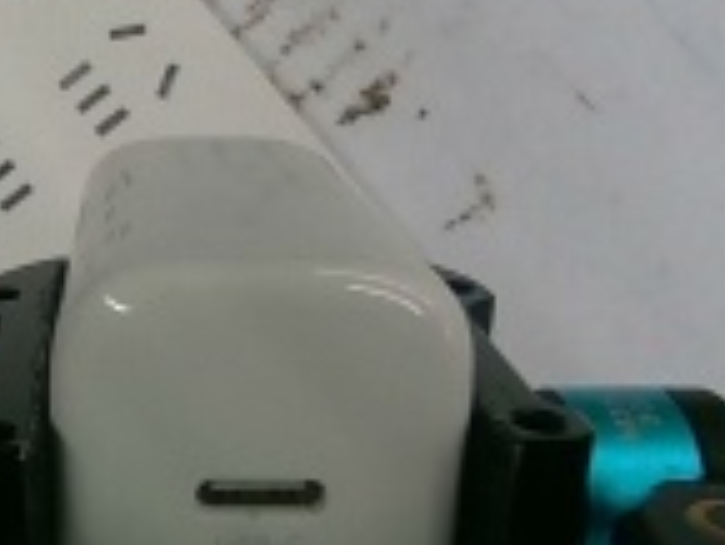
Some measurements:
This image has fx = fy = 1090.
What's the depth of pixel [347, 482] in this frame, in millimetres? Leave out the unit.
80
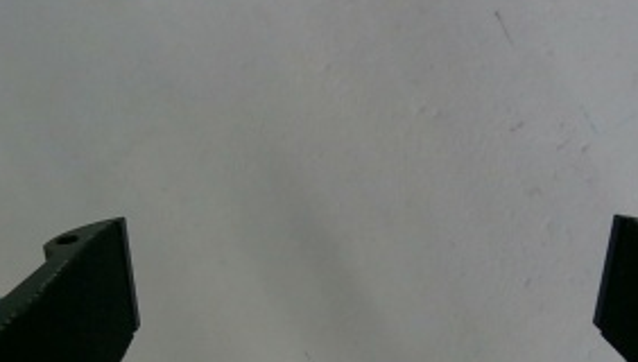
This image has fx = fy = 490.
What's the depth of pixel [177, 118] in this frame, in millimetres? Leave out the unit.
190
